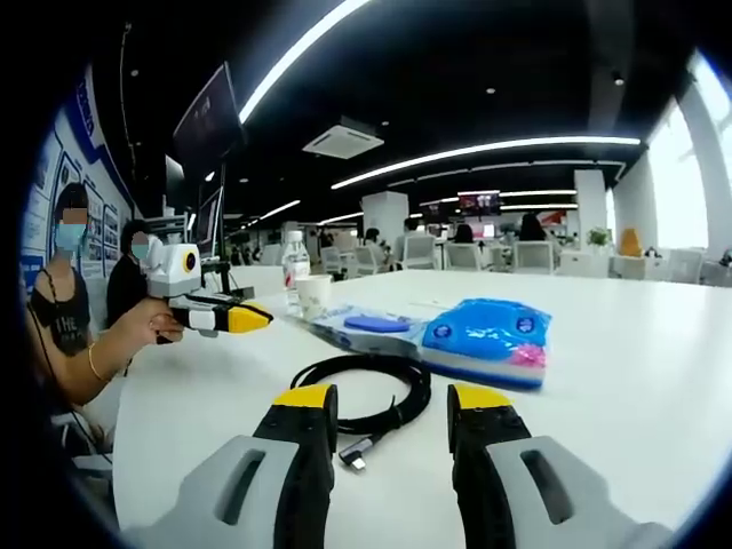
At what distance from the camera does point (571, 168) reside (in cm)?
372.7

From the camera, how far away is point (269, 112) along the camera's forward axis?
2.34 metres

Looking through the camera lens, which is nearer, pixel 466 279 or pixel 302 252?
pixel 302 252

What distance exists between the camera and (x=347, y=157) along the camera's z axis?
365.9cm

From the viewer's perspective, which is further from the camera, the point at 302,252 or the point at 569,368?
the point at 302,252

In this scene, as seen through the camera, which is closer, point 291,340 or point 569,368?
point 569,368

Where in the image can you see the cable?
(366, 383)

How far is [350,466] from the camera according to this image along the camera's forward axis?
0.418 feet

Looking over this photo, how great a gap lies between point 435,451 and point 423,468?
0.02m

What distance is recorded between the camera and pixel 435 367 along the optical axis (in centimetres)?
25.0

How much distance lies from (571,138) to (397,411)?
181.99 inches

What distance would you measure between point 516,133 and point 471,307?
4.22 metres

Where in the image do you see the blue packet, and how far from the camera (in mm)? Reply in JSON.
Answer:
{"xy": [486, 337], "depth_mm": 222}

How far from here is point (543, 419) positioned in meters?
0.14

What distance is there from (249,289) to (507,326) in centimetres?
206.2

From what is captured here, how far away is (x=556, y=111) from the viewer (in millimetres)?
2200

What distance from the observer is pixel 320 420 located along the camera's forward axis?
0.257ft

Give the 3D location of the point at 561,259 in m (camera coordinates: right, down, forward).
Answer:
(2.163, -0.252, 2.465)

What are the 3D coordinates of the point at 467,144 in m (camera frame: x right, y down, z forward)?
(1.394, -2.332, 3.603)
